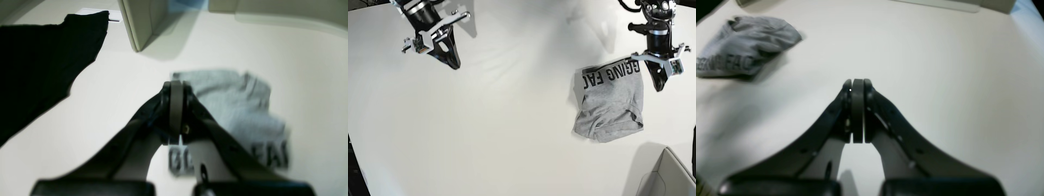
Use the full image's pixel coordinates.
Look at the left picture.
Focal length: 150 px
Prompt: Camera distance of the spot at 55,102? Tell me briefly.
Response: Roughly 408 millimetres from the viewpoint.

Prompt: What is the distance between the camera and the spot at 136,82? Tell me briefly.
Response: It's roughly 416 millimetres from the lens.

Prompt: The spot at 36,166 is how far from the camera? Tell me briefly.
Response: 306 millimetres.

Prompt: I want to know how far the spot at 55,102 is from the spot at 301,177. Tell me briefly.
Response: roughly 585 millimetres

